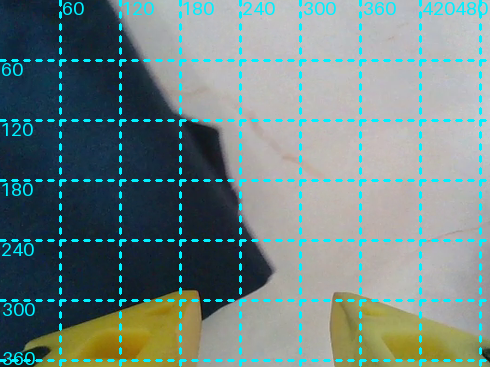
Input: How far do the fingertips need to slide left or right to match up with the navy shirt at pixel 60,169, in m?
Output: left by 0.075
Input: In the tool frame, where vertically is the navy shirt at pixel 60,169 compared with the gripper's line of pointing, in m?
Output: up by 0.016
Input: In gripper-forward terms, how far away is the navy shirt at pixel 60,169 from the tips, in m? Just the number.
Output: 0.050
